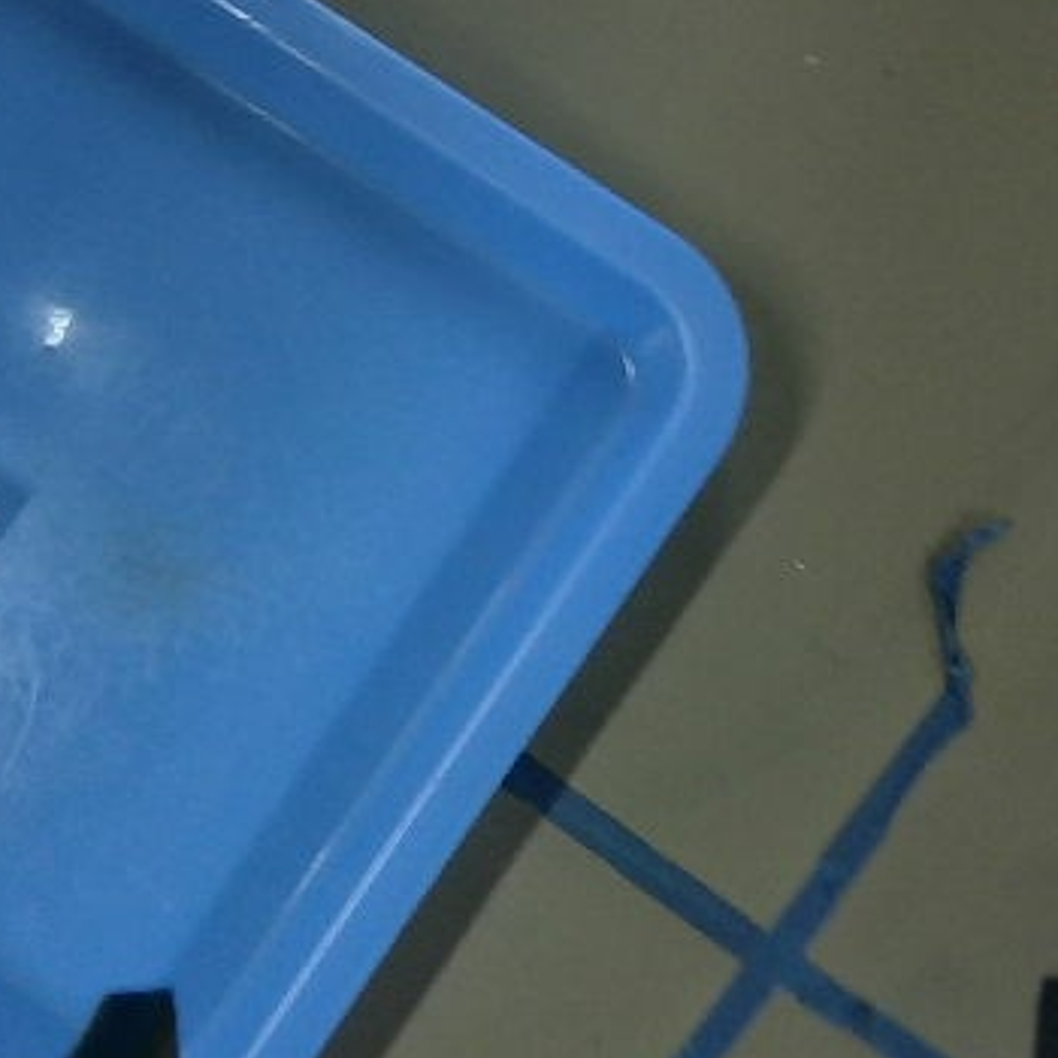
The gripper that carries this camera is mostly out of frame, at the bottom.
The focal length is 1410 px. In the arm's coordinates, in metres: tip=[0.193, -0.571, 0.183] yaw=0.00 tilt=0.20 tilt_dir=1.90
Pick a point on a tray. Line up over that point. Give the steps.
Tray: pixel (331, 403)
Where the gripper would land: (601, 801)
Error right in the picture ≈ -0.065 m
Error up in the picture ≈ 0.100 m
Picture right, in the arm's axes = (cos(yaw), sin(yaw)) = (cos(0.00), sin(0.00)) = (1.000, 0.000)
Picture up, in the arm's axes = (-sin(yaw), cos(yaw)) = (0.000, 1.000)
Move = error right × picture right + error up × picture up = -0.065 × (1.000, 0.000) + 0.100 × (0.000, 1.000) = (-0.065, 0.100) m
Goal = tip + move = (0.193, -0.571) + (-0.065, 0.100) = (0.128, -0.471) m
Length of the move = √((-0.065)² + 0.100²) = 0.119 m
Lined up already (within 0.02 m)? 0.119 ≥ 0.02, so no
